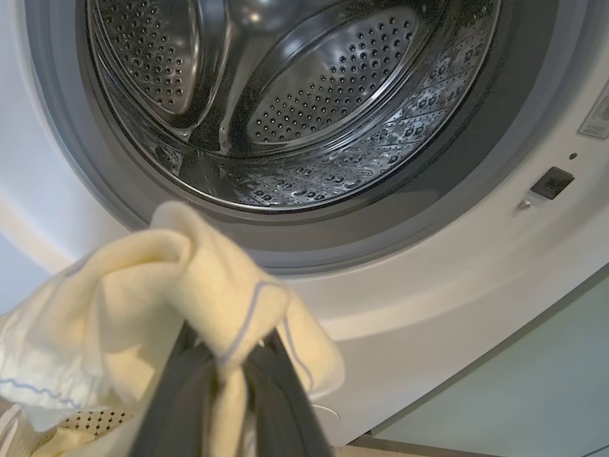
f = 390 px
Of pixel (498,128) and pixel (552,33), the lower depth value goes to pixel (552,33).
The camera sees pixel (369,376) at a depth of 0.444 m.
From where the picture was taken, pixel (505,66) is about 0.299 m away.
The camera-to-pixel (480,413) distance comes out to 0.543 m.
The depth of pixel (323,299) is 0.377 m.
